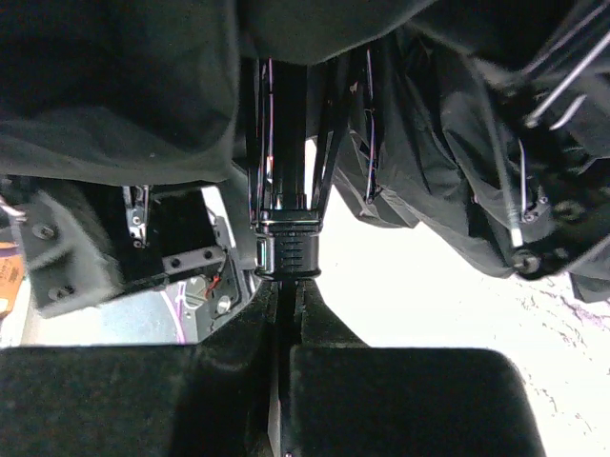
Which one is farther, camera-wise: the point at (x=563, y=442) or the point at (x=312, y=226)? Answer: point at (x=563, y=442)
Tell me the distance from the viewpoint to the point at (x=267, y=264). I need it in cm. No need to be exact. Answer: 12
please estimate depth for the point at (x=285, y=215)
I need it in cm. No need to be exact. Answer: 12
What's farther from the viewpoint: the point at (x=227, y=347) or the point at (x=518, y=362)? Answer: point at (x=518, y=362)
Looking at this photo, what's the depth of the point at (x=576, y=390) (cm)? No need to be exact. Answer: 30
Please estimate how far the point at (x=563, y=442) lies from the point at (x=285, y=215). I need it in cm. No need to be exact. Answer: 32
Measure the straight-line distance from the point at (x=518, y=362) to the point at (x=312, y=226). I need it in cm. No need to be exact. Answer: 31
